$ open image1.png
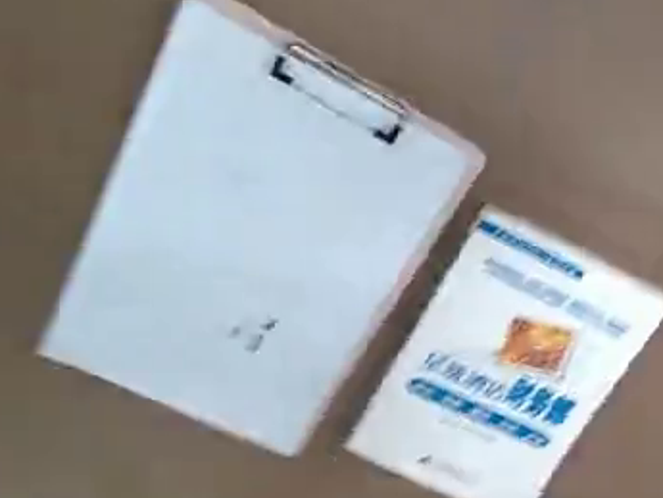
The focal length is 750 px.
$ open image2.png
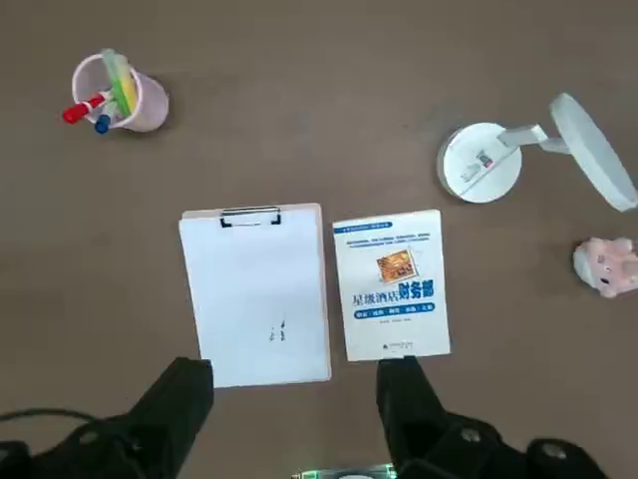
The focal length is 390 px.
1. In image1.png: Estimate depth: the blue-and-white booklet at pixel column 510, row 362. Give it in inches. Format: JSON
{"value_in": 22.7}
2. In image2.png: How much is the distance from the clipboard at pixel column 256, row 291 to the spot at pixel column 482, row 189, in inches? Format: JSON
{"value_in": 15.3}
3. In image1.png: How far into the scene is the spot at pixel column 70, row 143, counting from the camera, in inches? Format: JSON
{"value_in": 21.8}
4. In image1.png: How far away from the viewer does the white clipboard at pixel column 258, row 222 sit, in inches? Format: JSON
{"value_in": 22.0}
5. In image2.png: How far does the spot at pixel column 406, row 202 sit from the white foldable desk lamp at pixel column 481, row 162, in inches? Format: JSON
{"value_in": 4.9}
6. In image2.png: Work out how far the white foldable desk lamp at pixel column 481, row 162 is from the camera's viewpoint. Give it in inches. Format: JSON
{"value_in": 22.4}
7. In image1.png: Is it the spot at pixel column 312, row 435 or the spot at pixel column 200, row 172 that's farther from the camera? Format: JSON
{"value": "spot at pixel column 312, row 435"}
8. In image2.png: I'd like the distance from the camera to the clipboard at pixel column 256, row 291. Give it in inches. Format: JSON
{"value_in": 25.1}
